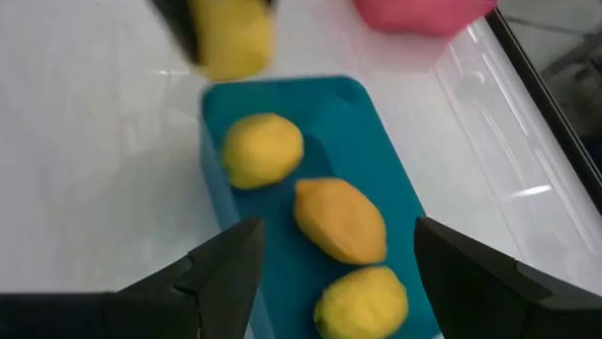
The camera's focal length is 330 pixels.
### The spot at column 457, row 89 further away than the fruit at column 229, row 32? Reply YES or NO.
YES

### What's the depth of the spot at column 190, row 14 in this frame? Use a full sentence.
Looking through the camera, the spot at column 190, row 14 is about 16.3 cm away.

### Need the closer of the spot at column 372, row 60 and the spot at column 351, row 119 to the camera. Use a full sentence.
Between the spot at column 372, row 60 and the spot at column 351, row 119, the one more in the foreground is the spot at column 351, row 119.

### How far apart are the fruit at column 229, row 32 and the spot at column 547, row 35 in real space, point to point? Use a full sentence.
The straight-line distance between the fruit at column 229, row 32 and the spot at column 547, row 35 is 346.3 cm.

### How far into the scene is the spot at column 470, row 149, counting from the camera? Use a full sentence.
The range from the camera to the spot at column 470, row 149 is 38.1 cm.

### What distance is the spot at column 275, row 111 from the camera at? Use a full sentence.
The spot at column 275, row 111 has a depth from the camera of 24.9 cm.

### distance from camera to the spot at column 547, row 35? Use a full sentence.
Measured from the camera, the spot at column 547, row 35 is 268.4 cm away.

